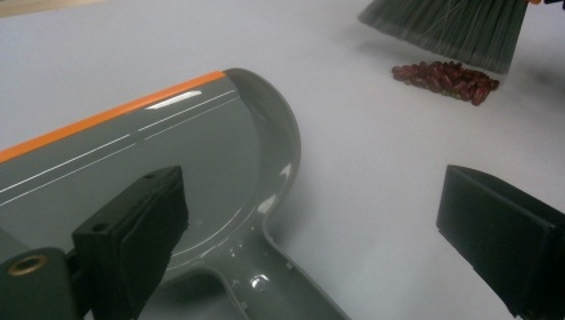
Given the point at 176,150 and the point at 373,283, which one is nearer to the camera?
the point at 373,283

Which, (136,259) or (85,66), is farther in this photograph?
(85,66)

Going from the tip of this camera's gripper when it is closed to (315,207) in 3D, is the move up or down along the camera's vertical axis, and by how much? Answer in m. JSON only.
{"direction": "down", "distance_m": 0.021}

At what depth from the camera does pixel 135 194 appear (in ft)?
0.231

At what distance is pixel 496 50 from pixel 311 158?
0.671ft

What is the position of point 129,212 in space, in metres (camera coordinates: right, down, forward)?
(-0.033, 0.011, 0.063)

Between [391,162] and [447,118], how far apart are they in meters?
0.078

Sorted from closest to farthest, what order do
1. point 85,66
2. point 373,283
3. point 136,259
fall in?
point 136,259
point 373,283
point 85,66

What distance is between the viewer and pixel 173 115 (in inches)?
8.17

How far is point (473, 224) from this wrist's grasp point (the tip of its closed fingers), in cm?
5.6

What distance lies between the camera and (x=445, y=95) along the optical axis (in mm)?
259

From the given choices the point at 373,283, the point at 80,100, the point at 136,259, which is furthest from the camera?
the point at 80,100

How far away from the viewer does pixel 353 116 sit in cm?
22.9

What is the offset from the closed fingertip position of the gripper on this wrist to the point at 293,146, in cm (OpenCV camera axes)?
(-0.2, -1.7, 8.6)

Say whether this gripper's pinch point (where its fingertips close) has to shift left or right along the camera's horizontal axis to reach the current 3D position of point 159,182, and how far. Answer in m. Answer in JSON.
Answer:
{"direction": "left", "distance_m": 0.042}

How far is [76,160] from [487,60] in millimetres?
336

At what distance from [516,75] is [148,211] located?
36.4 centimetres

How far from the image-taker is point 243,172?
0.608ft

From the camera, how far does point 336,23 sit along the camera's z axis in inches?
12.90

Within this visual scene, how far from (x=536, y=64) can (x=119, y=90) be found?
1.349 feet

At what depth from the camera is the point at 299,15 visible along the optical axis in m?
0.332

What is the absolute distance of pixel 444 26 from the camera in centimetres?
25.8

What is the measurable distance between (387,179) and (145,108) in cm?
17.6

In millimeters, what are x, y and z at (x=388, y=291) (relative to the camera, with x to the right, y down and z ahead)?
(54, 67, 147)

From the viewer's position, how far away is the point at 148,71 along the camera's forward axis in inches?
9.60

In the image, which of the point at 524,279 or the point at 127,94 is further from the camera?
the point at 127,94

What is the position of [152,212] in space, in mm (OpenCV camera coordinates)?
(-31, 12, 68)
